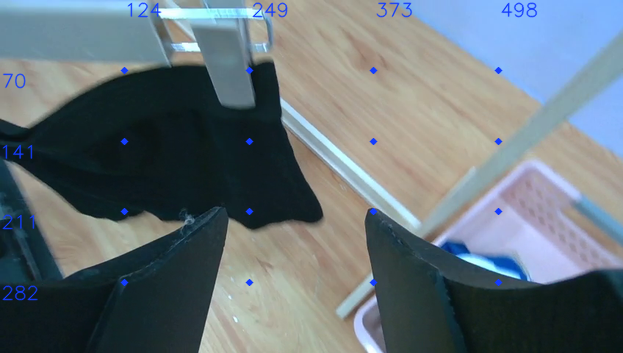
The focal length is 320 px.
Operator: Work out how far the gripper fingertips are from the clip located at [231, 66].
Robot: About 7.9 centimetres.
